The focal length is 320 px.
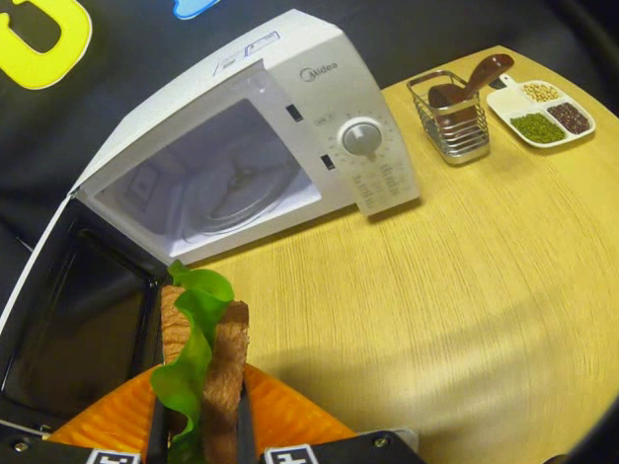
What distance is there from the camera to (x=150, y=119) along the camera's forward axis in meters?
0.319

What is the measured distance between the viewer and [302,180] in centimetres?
44.0

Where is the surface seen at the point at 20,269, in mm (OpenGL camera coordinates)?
(-989, -154, -756)

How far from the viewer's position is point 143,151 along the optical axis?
0.309 meters

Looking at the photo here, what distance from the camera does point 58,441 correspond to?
52 mm

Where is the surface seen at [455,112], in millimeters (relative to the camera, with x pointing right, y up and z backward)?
(189, 155, -331)

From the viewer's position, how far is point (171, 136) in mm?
301

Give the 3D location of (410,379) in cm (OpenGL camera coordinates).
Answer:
(10.5, -14.7, -25.6)

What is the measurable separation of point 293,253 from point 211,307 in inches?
11.82

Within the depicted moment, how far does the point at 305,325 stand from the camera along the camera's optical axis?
342 millimetres

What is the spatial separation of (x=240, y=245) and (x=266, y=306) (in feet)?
0.388

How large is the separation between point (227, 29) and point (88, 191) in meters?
0.437

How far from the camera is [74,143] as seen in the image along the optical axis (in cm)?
58.2

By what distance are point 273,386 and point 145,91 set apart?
2.174 feet

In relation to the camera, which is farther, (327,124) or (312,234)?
(312,234)

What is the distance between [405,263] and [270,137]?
34.0 cm

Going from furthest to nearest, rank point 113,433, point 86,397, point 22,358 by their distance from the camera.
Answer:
point 86,397, point 22,358, point 113,433

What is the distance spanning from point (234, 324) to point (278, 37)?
1.068ft

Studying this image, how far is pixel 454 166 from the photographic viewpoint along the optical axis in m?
0.396

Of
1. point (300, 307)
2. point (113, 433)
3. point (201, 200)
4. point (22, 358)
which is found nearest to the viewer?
point (113, 433)

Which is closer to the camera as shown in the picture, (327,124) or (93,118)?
(327,124)

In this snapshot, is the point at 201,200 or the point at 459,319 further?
the point at 201,200

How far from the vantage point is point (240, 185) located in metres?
0.497
